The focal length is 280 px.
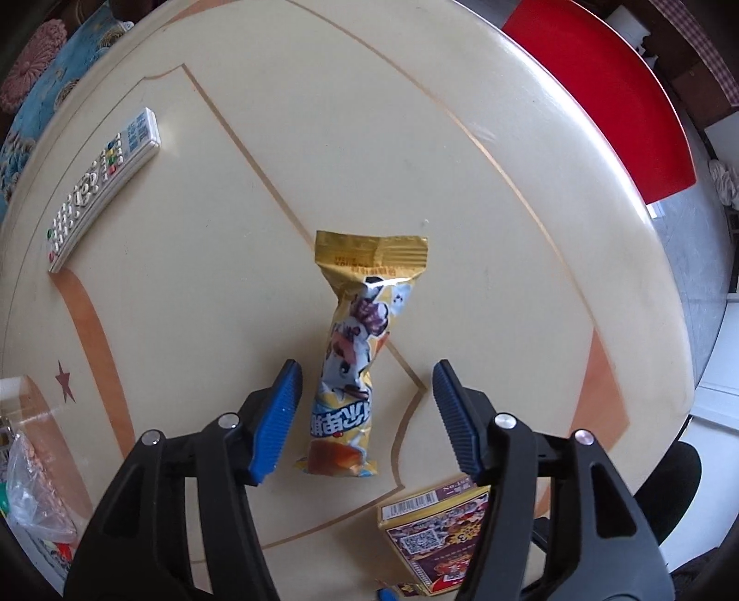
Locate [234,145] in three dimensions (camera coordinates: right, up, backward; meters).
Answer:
(-0.078, 0.088, -0.134)

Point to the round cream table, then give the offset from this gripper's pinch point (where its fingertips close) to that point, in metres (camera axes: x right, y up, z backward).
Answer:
(324, 139), offset (-0.024, 0.119, -0.003)

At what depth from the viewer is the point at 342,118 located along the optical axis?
0.440 feet

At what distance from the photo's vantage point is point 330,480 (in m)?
0.13

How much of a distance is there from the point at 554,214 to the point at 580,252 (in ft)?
0.09

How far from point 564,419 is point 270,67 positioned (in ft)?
0.97

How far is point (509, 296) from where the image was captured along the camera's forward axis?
13.4 centimetres

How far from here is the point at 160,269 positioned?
13.3 centimetres

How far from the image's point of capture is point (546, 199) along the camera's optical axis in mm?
134

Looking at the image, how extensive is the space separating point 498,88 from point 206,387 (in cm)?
25.5

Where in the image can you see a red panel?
(614, 93)

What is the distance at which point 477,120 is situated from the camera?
0.13m

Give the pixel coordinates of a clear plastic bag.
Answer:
(33,481)

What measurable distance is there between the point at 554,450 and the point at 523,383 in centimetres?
7.5

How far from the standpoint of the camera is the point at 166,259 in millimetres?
133

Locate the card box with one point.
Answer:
(439, 532)

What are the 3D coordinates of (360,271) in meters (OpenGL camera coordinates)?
(-0.003, 0.008, -0.087)

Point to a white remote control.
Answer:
(102,180)

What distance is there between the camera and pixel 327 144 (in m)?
0.13

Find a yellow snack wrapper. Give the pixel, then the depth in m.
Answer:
(356, 352), 0.091 m
